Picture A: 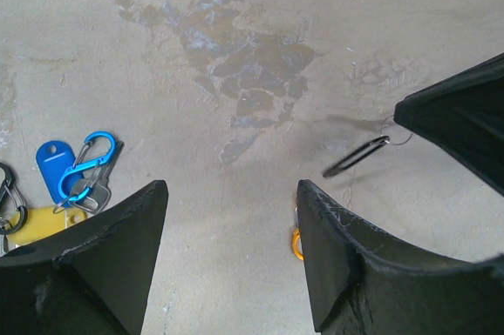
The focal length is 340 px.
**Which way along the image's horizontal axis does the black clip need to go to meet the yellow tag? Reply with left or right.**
left

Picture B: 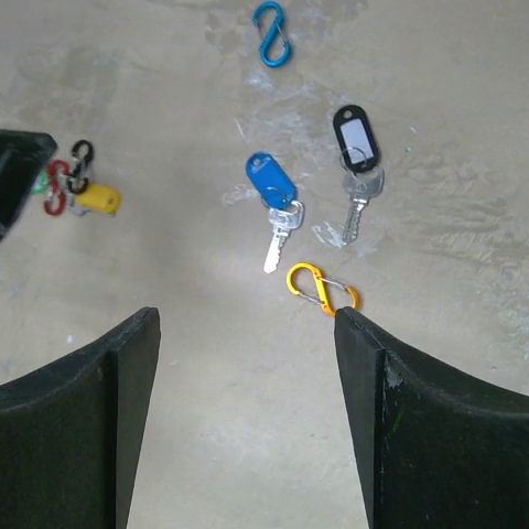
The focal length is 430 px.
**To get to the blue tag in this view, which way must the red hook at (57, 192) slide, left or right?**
right

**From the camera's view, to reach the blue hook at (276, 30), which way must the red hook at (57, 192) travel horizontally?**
right

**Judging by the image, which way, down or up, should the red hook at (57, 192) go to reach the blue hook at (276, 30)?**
up

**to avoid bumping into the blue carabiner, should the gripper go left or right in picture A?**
right

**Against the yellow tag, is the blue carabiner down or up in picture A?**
up

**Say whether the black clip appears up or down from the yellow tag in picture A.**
up

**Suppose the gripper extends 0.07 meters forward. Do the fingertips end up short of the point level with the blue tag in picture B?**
Yes.

